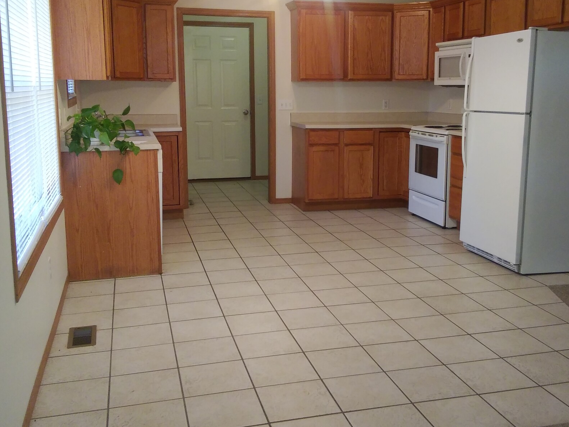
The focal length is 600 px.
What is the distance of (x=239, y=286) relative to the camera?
12.7ft

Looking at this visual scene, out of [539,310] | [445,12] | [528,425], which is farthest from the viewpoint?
[445,12]

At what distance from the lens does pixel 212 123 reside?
25.9 ft

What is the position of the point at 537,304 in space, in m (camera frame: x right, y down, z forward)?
(1.50, 0.54, 3.51)

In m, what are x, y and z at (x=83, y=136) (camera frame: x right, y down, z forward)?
(-1.24, -0.48, 3.74)

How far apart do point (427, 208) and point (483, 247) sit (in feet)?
4.33

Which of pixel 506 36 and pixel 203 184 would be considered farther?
pixel 203 184

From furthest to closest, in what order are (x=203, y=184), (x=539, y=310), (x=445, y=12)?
(x=203, y=184)
(x=445, y=12)
(x=539, y=310)

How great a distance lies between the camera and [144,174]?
13.0 feet

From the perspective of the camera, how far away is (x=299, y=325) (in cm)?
323

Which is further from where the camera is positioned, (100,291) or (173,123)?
(173,123)

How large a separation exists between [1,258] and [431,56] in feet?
16.9

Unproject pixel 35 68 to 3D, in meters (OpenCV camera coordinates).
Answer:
(-1.23, -0.71, 2.98)

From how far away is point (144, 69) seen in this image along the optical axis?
18.7 ft

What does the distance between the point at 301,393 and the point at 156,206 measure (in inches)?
76.7

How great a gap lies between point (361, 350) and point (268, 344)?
18.1 inches

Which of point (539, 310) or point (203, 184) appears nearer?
point (539, 310)

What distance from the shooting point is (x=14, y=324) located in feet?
6.95

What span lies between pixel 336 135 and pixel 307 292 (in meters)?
2.69

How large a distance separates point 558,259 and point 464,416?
7.10 ft

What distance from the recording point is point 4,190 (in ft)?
6.82

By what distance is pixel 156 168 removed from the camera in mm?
3981

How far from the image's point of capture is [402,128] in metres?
6.16
